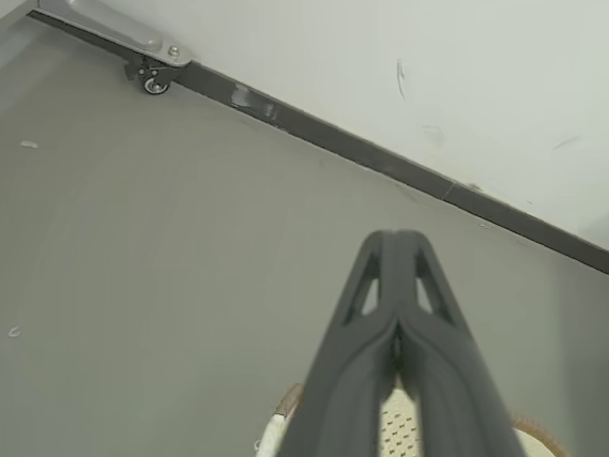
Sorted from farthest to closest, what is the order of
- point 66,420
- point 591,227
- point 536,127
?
point 591,227 → point 536,127 → point 66,420

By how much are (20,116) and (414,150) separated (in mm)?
545

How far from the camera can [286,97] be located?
0.825 metres

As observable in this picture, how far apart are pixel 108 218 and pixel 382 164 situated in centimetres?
40.7

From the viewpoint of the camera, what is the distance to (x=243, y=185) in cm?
75.9

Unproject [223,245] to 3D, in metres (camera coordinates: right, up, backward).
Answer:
(-0.098, -0.020, -0.693)

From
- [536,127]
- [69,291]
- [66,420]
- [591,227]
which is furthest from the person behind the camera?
[591,227]

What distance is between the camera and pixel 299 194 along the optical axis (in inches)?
30.71

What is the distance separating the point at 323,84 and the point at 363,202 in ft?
0.626

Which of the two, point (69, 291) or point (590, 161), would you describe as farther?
point (590, 161)

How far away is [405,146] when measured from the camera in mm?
827

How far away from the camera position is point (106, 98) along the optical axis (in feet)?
2.580

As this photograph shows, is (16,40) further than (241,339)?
Yes

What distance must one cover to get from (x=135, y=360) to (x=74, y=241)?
159mm

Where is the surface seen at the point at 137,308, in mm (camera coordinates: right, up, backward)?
(-176, -85, -619)

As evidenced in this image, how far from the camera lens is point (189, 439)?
0.551 m

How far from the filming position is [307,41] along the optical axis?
29.22 inches

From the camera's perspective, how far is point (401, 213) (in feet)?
2.663

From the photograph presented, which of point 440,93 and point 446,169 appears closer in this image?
point 440,93

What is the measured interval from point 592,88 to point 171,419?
650 mm

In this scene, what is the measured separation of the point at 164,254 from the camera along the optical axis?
664 millimetres

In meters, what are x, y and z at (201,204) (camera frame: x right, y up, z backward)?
(-0.131, 0.032, -0.722)

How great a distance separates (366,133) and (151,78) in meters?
0.328
